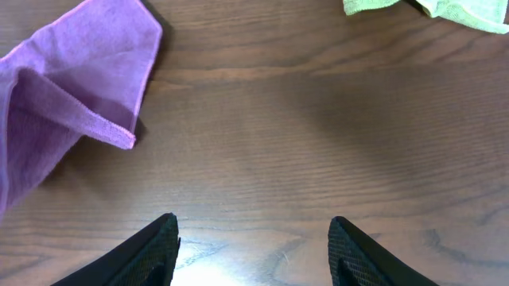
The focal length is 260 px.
[request] What planar nudge makes the fingers point straight at the purple cloth seen at x=75, y=71?
[reply] left 219 mm, then up 20 mm
[request] What's the approach distance from the fingertips to the purple cloth seen at x=75, y=71?
[reply] 248 mm
[request] Is the green cloth seen at x=479, y=14 higher or lower than the gripper's aim point in the wrist camera, and by what distance?
[reply] up 82 mm
[request] Quick one: lateral offset from the jaws to the green cloth seen at x=479, y=14?
[reply] right 259 mm
